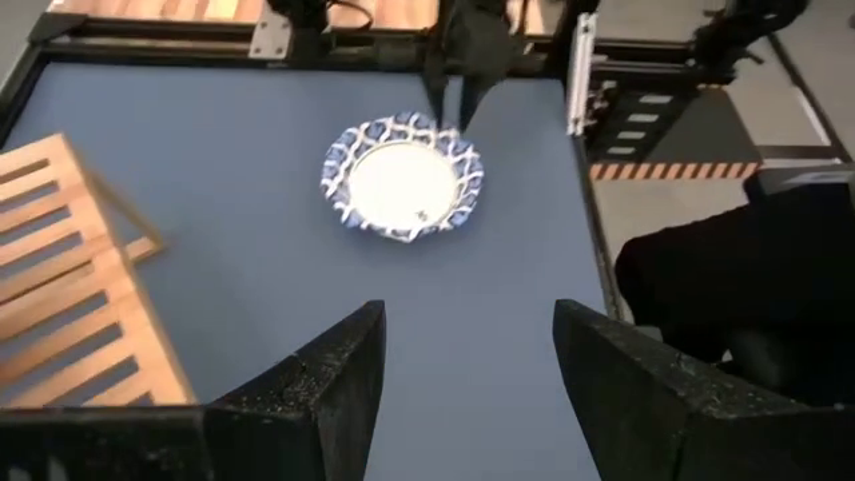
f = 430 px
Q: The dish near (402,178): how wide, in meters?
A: It measures about 0.188 m.
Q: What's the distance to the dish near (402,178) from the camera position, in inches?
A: Around 21.2 in.
